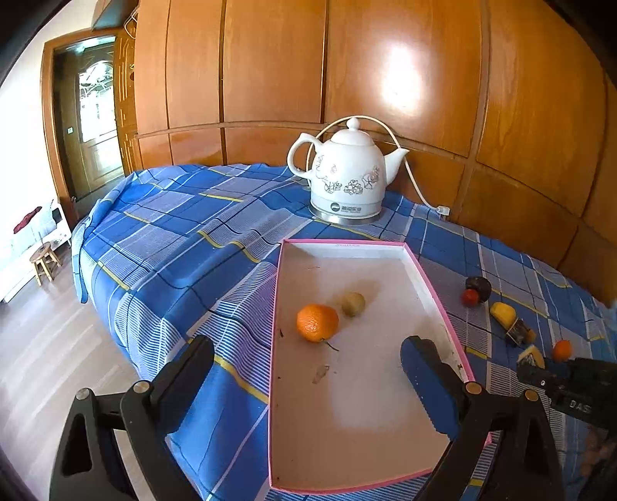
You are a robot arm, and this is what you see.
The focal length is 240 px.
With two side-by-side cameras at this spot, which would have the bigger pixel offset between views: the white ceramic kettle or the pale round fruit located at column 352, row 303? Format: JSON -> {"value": "the pale round fruit"}
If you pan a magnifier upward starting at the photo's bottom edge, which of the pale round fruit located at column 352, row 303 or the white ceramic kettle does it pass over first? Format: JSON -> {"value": "the pale round fruit"}
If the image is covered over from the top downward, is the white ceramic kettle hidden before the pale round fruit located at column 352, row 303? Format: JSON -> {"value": "yes"}
